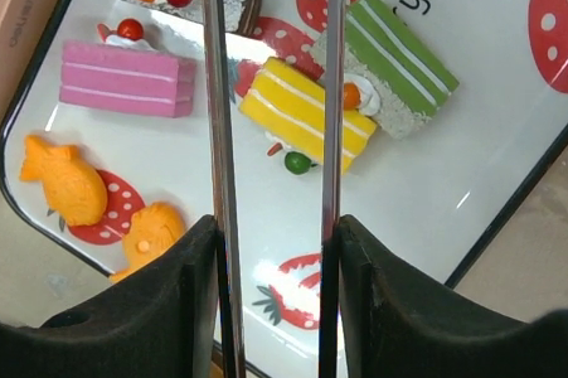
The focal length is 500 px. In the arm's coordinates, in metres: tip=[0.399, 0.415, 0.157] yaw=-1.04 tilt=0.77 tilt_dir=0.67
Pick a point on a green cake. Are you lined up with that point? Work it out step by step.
Green cake: at (412, 82)
Spot straight below the gripper: (311, 171)
Offset right in the picture ≈ 0.048 m
Offset up in the picture ≈ 0.045 m
Picture right, in the arm's axes = (cos(yaw), sin(yaw)) = (cos(-1.04), sin(-1.04)) = (0.506, -0.862)
Picture up, in the arm's axes = (-sin(yaw), cos(yaw)) = (0.862, 0.506)
Move = offset right × picture right + offset up × picture up = 0.048 × (0.506, -0.862) + 0.045 × (0.862, 0.506) = (0.063, -0.019) m
Target = tip + move = (0.399, 0.415) + (0.063, -0.019) = (0.462, 0.396) m
Length of the move = √(0.063² + (-0.019)²) = 0.066 m
Lined up (within 0.02 m)? 0.066 ≥ 0.02, so no
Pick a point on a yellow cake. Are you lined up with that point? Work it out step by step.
Yellow cake: at (282, 101)
Spot straight below the gripper: (311, 171)
Offset right in the picture ≈ -0.013 m
Offset up in the picture ≈ 0.037 m
Picture right, in the arm's axes = (cos(yaw), sin(yaw)) = (cos(-1.04), sin(-1.04)) = (0.506, -0.862)
Picture up, in the arm's axes = (-sin(yaw), cos(yaw)) = (0.862, 0.506)
Move = offset right × picture right + offset up × picture up = -0.013 × (0.506, -0.862) + 0.037 × (0.862, 0.506) = (0.025, 0.030) m
Target = tip + move = (0.399, 0.415) + (0.025, 0.030) = (0.424, 0.445) m
Length of the move = √(0.025² + 0.030²) = 0.039 m
Lined up (within 0.02 m)? 0.039 ≥ 0.02, so no
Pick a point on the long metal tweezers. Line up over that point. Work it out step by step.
Long metal tweezers: at (229, 290)
Spot straight below the gripper: (311, 171)
Offset right in the picture ≈ -0.010 m
Offset up in the picture ≈ -0.013 m
Picture right, in the arm's axes = (cos(yaw), sin(yaw)) = (cos(-1.04), sin(-1.04)) = (0.506, -0.862)
Picture up, in the arm's axes = (-sin(yaw), cos(yaw)) = (0.862, 0.506)
Move = offset right × picture right + offset up × picture up = -0.010 × (0.506, -0.862) + (-0.013) × (0.862, 0.506) = (-0.016, 0.002) m
Target = tip + move = (0.399, 0.415) + (-0.016, 0.002) = (0.383, 0.417) m
Length of the move = √((-0.016)² + 0.002²) = 0.016 m
Lined up already (within 0.02 m)? 0.016 < 0.02, so yes
